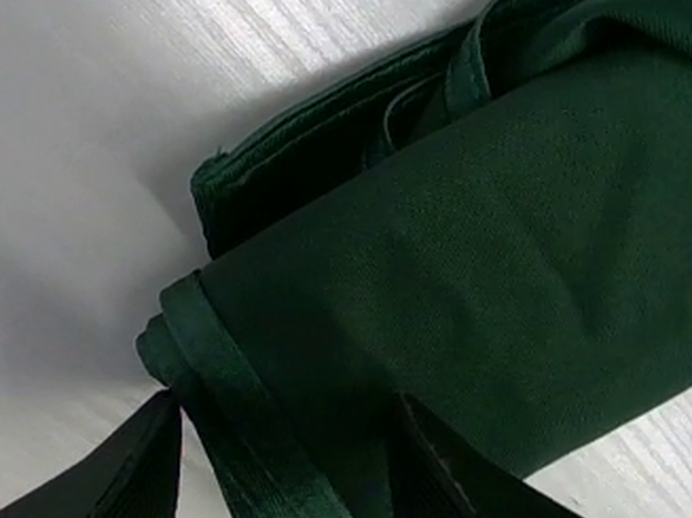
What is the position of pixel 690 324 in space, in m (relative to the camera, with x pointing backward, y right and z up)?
(-0.158, 0.064, -0.012)

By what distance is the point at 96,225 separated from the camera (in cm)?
14.2

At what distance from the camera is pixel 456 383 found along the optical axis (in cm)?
14.6

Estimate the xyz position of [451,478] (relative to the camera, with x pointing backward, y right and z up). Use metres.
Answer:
(-0.103, 0.013, -0.028)

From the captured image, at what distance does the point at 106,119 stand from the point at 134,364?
4.6cm

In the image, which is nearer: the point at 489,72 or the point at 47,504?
the point at 47,504

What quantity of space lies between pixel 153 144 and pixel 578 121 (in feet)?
0.23

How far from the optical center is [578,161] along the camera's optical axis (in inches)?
5.69

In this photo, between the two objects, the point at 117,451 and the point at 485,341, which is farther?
the point at 485,341

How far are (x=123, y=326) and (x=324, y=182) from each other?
0.04m

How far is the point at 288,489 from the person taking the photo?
13.9cm

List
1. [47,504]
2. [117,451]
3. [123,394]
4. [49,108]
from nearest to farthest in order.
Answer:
[47,504] → [117,451] → [49,108] → [123,394]

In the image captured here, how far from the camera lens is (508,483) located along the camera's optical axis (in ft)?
0.34

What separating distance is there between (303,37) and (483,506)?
0.275 feet

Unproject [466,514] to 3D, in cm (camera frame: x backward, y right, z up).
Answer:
(-9.1, 1.3, -2.8)

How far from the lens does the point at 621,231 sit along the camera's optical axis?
14.9 centimetres

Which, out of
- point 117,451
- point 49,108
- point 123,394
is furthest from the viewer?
point 123,394

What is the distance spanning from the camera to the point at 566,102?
0.14 metres

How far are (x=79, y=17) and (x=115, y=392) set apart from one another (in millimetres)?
67

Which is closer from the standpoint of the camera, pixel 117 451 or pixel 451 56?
pixel 117 451

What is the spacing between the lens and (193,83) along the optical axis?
0.454 ft

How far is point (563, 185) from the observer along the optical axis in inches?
5.71
